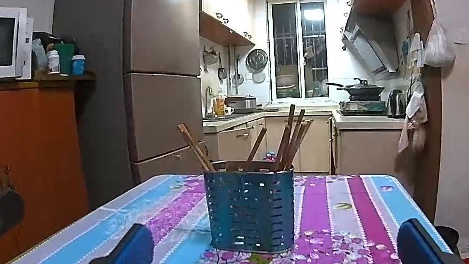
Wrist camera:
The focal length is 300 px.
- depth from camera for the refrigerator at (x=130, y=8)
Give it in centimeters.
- 96.6 centimeters
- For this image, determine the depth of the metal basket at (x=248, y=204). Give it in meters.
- 0.454 meters
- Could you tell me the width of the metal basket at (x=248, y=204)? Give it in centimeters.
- 14.0 centimeters
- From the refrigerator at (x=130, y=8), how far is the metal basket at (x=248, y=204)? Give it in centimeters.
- 95.9 centimeters
